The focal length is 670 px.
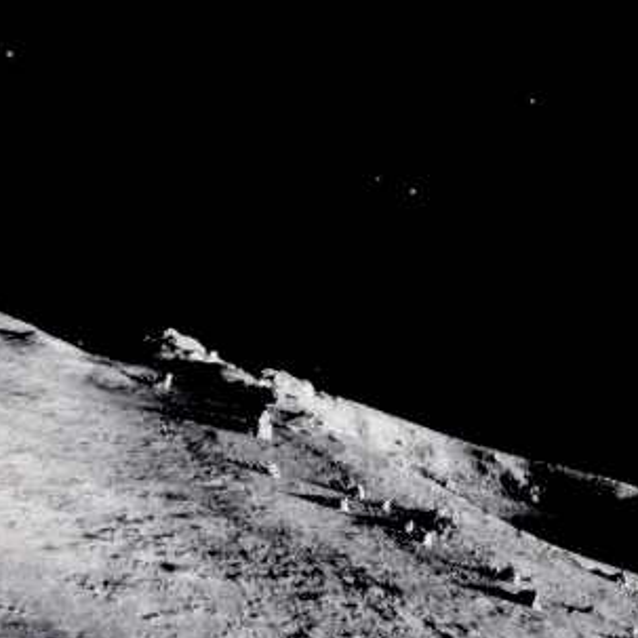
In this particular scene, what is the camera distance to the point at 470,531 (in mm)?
65342

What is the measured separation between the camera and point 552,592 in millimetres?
51381

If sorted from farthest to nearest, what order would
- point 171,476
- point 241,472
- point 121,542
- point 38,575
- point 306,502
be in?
point 241,472 → point 306,502 → point 171,476 → point 121,542 → point 38,575

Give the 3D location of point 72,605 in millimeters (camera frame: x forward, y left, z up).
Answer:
(15704, 6122, -7150)

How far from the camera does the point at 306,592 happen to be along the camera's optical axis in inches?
1069

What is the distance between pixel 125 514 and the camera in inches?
1177

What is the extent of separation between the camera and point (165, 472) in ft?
166

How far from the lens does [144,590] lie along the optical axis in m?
19.5

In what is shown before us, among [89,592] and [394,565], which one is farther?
[394,565]

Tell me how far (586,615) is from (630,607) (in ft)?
41.6

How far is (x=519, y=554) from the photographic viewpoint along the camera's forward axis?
6249cm

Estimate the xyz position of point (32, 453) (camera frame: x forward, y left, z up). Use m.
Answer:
(36.15, 16.49, -7.88)

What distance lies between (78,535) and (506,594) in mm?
30365

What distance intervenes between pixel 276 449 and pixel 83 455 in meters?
33.7

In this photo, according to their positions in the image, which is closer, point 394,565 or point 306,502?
point 394,565

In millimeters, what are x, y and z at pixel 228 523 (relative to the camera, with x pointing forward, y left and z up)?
(37383, 5304, -11626)

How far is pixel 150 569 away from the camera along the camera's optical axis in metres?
22.2

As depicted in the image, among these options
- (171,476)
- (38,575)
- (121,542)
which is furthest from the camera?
(171,476)

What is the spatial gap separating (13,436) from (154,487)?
31.0 ft

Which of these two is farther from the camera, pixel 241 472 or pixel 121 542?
pixel 241 472

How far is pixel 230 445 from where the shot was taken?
7092 centimetres

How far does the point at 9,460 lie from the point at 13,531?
41.5ft

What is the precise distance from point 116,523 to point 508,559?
41262mm
